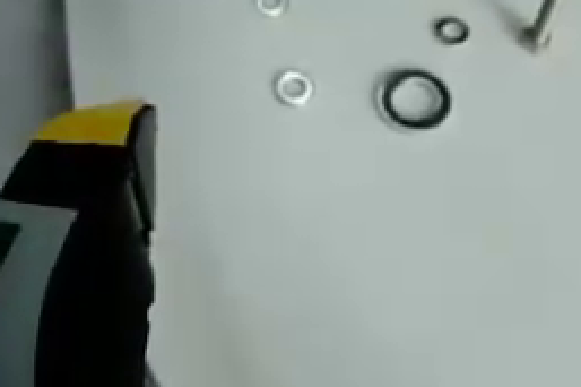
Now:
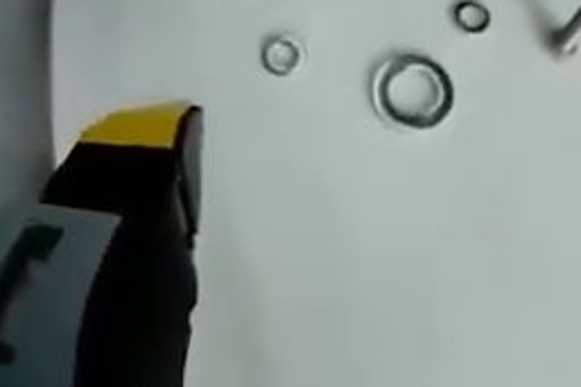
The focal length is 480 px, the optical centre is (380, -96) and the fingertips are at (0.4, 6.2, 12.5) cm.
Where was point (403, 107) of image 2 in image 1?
[407, 114]
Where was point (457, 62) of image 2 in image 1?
[447, 70]
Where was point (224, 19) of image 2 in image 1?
[234, 65]
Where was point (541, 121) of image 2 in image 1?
[531, 105]
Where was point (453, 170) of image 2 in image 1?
[460, 163]
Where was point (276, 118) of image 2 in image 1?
[295, 139]
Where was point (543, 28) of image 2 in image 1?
[516, 28]
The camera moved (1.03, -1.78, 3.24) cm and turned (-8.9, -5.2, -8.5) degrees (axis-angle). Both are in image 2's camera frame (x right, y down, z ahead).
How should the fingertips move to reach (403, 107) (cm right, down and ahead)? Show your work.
In image 1: (407, 114)
Lens distortion: significant, but it mostly cancels in the depth
With the camera's turn undone = (407, 114) rotated by (8.9, 5.2, 8.5) degrees = (424, 36)
Shift in y = 36 - 107 = -71 px
Pixels from centre = 36 - (-96) = 132 px
Depth = (focal length · move down - pixels from centre · move ahead) / shift = (480 · (-1.78) - 132 · 3.24) / (-71) = (-854.4 - 427.68) / (-71) = -1282.08 / (-71) = 18.1 cm
Right of the camera ≈ 0.9 cm
Down from the camera ≈ 8.1 cm
From the fingertips = (right, down, depth) - fingertips = (0.9, 8.1, 18.1) - (0.4, 6.2, 12.5) = (0.5, 1.9, 5.6) cm
Between the fingers? no
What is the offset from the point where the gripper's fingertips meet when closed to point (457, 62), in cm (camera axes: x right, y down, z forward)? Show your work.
In image 1: (447, 70)
Lens distortion: small
With the camera's turn undone = (447, 70) rotated by (8.9, 5.2, 8.5) degrees = (469, 3)
Shift in y = 3 - 62 = -59 px
Pixels from centre = 3 - (-96) = 99 px
Depth = (focal length · move down - pixels from centre · move ahead) / shift = (480 · (-1.78) - 99 · 3.24) / (-59) = (-854.4 - 320.76) / (-59) = -1175.16 / (-59) = 19.9 cm
Right of the camera ≈ 3.4 cm
Down from the camera ≈ 6.9 cm
From the fingertips = (right, down, depth) - fingertips = (3.4, 6.9, 19.9) - (0.4, 6.2, 12.5) = (3.0, 0.7, 7.4) cm
Between the fingers? no
